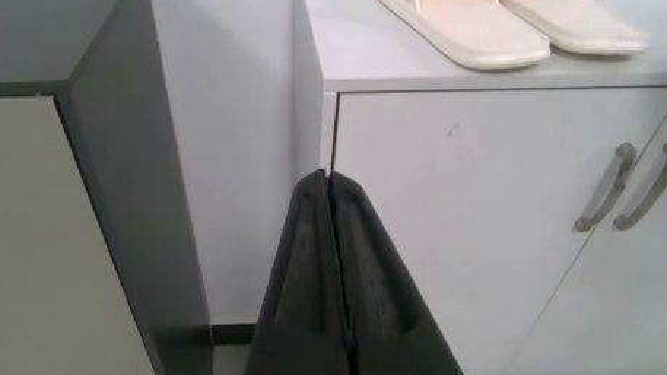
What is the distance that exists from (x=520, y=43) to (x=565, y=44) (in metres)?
0.035

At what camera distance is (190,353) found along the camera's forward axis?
0.708 m

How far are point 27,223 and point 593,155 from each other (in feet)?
1.390

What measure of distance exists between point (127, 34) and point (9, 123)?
0.512ft

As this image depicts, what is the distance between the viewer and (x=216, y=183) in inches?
27.17

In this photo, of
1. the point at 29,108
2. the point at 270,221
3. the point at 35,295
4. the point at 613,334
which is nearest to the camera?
the point at 29,108

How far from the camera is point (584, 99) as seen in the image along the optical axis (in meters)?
0.318

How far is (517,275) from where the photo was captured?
0.450 meters

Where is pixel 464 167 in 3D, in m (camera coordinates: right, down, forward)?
(0.091, -0.014, 0.347)

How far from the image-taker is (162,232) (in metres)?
0.539

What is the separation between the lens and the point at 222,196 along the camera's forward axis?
0.710m

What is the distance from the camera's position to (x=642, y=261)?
45.1 cm

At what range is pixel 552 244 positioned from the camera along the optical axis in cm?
42.1

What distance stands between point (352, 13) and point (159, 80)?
0.274m

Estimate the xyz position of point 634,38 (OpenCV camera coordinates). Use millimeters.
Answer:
(181, -90, 309)

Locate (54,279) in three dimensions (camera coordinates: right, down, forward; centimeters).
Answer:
(-24.8, 8.1, 39.6)

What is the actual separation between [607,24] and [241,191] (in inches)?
19.99

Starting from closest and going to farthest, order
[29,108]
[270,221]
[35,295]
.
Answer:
[29,108] → [35,295] → [270,221]

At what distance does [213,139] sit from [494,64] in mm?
430

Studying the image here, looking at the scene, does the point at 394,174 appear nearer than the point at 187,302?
Yes

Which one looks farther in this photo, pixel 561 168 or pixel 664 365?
pixel 664 365

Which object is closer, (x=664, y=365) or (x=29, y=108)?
(x=29, y=108)

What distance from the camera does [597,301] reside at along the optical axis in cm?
49.1
